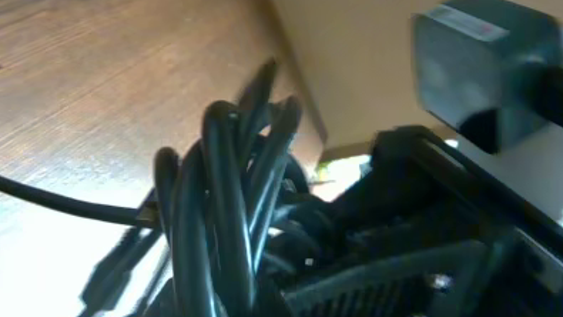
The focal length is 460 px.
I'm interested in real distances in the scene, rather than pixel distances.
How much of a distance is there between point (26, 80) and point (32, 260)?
135mm

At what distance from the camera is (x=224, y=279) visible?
8.4 centimetres

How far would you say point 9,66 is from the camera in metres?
0.322

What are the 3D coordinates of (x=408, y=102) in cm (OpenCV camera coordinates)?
(21.4, -9.8, 82.0)

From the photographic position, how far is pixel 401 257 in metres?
0.156

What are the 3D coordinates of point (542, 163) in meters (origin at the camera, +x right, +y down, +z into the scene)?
(0.083, 0.001, 0.159)

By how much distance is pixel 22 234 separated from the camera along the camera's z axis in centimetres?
30.7

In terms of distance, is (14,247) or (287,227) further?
(14,247)

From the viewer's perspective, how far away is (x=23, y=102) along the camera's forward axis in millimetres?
327

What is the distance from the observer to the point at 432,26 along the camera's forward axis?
0.156 m

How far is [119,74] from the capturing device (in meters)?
0.424

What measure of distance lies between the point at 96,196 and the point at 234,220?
12.58 inches

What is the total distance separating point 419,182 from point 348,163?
706 mm

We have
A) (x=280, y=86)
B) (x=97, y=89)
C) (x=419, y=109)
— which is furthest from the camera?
(x=419, y=109)

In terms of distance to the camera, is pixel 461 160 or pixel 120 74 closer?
pixel 461 160

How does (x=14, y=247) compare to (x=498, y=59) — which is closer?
(x=498, y=59)

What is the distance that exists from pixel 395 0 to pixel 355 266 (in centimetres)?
67.3

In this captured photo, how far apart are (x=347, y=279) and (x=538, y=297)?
64 mm

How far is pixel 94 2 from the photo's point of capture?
41.4 centimetres

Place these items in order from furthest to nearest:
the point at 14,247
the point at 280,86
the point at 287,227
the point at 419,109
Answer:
1. the point at 419,109
2. the point at 280,86
3. the point at 14,247
4. the point at 287,227

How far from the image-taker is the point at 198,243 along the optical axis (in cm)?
8.3

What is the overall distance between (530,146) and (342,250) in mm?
69

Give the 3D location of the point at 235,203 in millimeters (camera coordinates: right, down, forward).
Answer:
(-9, 9, 89)
